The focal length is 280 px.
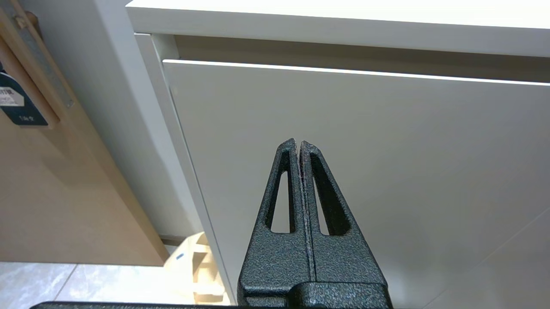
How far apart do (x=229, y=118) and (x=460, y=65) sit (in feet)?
0.58

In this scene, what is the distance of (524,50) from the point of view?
0.17 metres

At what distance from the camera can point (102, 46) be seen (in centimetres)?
41.6

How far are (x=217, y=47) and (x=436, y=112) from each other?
17.2cm

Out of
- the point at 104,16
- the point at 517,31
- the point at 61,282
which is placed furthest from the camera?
the point at 61,282

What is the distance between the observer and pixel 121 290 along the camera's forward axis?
2.492 ft

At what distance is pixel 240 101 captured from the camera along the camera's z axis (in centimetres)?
22.5

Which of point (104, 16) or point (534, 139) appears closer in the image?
point (534, 139)

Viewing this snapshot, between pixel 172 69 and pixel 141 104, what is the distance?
0.31 m

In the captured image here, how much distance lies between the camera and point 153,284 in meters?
0.77

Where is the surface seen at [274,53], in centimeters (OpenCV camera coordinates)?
(-0.1, -7.6, 20.2)

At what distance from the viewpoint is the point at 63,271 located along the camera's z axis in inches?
31.29

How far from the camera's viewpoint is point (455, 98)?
20.0 centimetres

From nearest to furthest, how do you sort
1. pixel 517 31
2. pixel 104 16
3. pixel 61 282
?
pixel 517 31 → pixel 104 16 → pixel 61 282

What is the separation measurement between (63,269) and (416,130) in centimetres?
98.7

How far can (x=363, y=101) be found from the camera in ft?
0.69

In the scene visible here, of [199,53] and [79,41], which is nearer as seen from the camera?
[199,53]

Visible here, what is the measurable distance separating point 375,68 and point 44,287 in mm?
1007

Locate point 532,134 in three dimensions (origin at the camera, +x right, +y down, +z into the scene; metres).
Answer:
(0.198, -0.019, 0.214)

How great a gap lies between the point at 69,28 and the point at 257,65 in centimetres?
36.9

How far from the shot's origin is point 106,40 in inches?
16.10

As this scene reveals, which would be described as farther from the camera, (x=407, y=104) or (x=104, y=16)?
(x=104, y=16)

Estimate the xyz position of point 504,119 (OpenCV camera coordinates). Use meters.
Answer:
(0.171, -0.029, 0.206)
